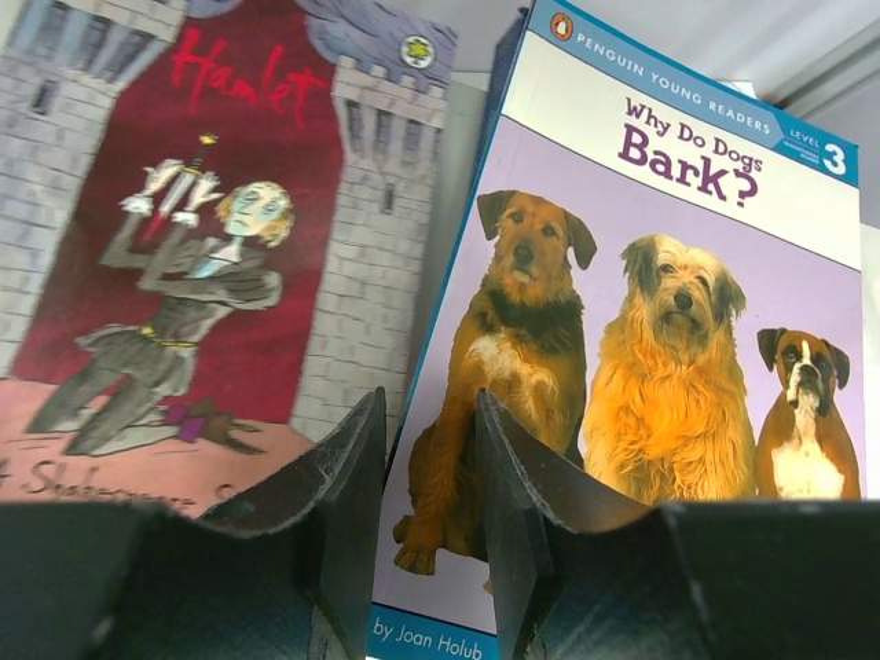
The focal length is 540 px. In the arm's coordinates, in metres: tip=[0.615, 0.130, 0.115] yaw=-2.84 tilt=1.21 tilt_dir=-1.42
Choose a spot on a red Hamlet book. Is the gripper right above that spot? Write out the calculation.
Red Hamlet book: at (235, 234)
Spot straight below the gripper: (420, 410)
Error right in the image ~ -0.055 m
Error up in the image ~ 0.051 m
Image right, in the arm's axes = (cos(yaw), sin(yaw)) = (cos(-2.84), sin(-2.84)) = (-0.955, -0.297)
Image up, in the arm's axes = (-sin(yaw), cos(yaw)) = (0.297, -0.955)
Move = error right * image right + error up * image up = -0.055 * (-0.955, -0.297) + 0.051 * (0.297, -0.955) = (0.068, -0.032) m
Target = tip + move = (0.615, 0.130) + (0.068, -0.032) = (0.683, 0.098) m
Distance to move = sqrt(0.068**2 + (-0.032)**2) = 0.075 m
Lined up (within 0.02 m)? 0.075 >= 0.02, so no
